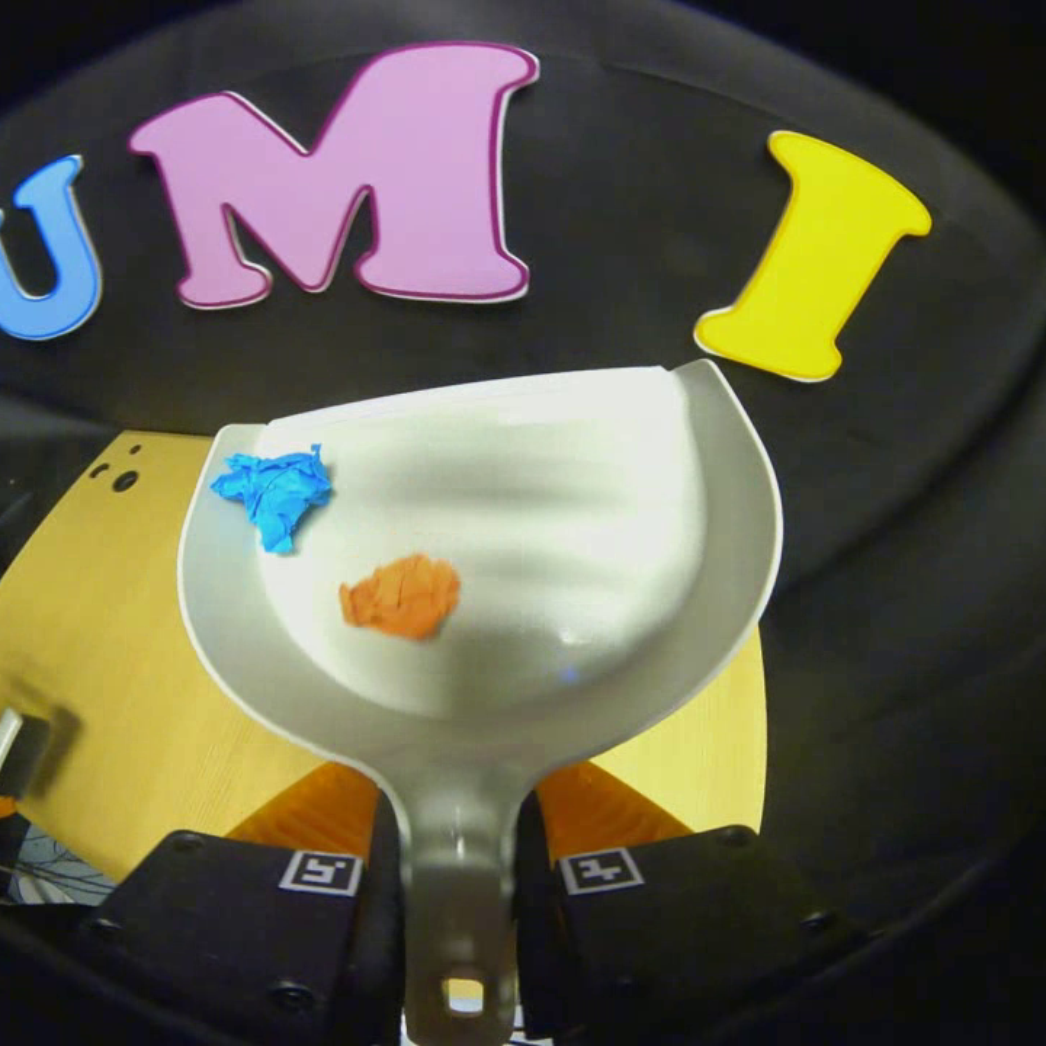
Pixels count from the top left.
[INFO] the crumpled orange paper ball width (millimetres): 42
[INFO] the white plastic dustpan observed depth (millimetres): 173
